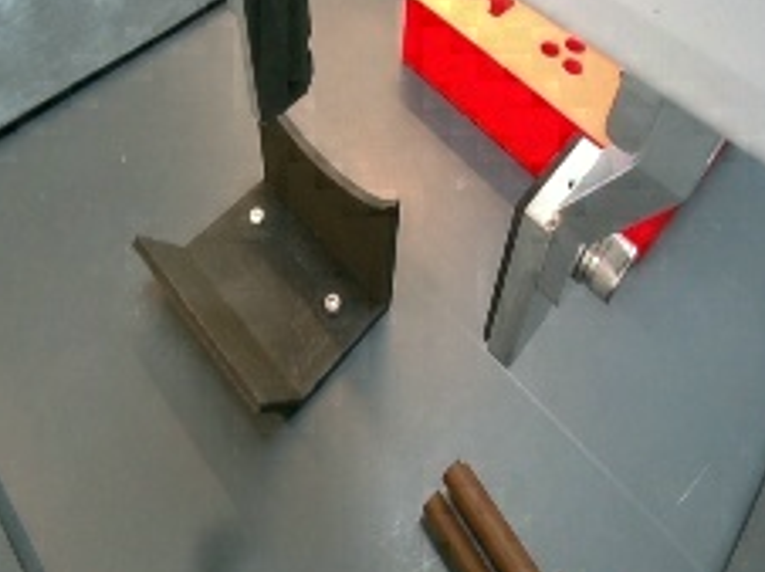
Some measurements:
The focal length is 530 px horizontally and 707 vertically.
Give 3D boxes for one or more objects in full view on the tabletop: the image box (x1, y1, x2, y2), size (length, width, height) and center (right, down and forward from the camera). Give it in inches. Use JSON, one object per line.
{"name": "black curved bracket", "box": [135, 118, 399, 413], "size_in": [4.6, 4.1, 2.3], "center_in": [-2.8, -0.3, 12.5]}

